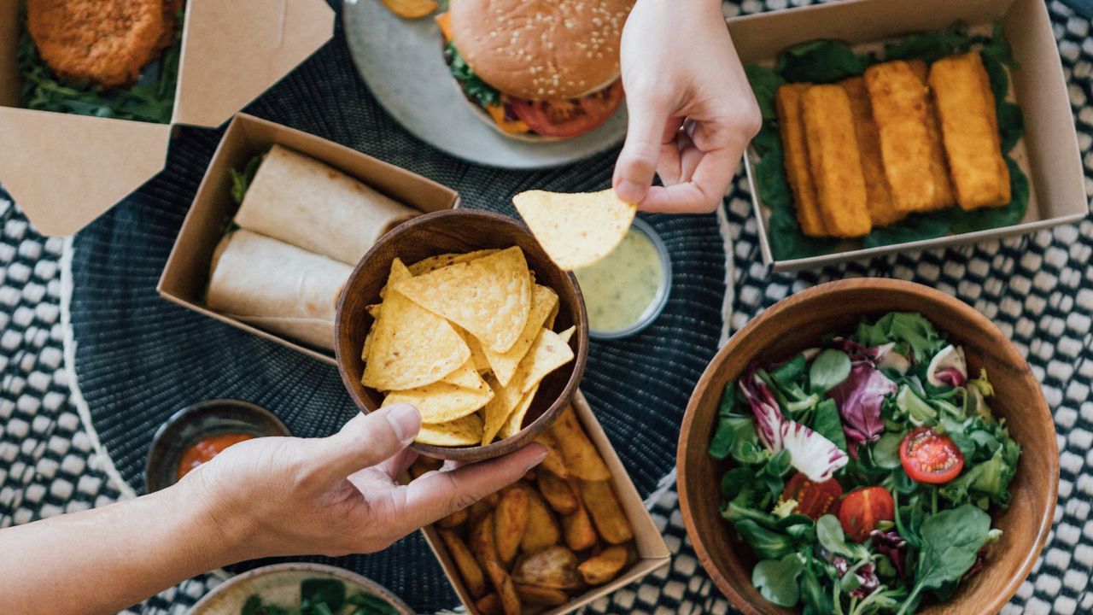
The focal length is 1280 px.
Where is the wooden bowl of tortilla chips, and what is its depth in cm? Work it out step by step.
Pixel: (464, 331)
Endpoints: (361, 261), (566, 404)
Size in the image = sqrt((566 - 361)^2 + (404 - 261)^2) = 250 px
Actual size: about 13.8 cm
Depth = focal length * actual size / size in the image = 1280 * 13.8 / 250 = 70.7 cm
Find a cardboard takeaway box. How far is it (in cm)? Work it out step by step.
Pixel: (225, 207)
Endpoints: (163, 268), (406, 170)
Size in the image = sqrt((406 - 163)^2 + (268 - 170)^2) = 262 px
Actual size: about 16.8 cm
Depth = focal length * actual size / size in the image = 1280 * 16.8 / 262 = 82.1 cm
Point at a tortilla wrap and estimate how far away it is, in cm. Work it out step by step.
Pixel: (316, 207)
Endpoints: (248, 190), (406, 220)
Size in the image = sqrt((406 - 248)^2 + (220 - 190)^2) = 161 px
Actual size: about 10.4 cm
Depth = focal length * actual size / size in the image = 1280 * 10.4 / 161 = 82.7 cm
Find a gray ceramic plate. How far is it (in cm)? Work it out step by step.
Pixel: (285, 588)
Endpoints: (187, 613), (403, 602)
Size in the image = sqrt((403 - 187)^2 + (613 - 602)^2) = 216 px
Actual size: about 13.5 cm
Depth = focal length * actual size / size in the image = 1280 * 13.5 / 216 = 80.0 cm
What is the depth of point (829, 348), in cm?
79.6
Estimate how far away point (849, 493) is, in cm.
77.9
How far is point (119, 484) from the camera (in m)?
0.827
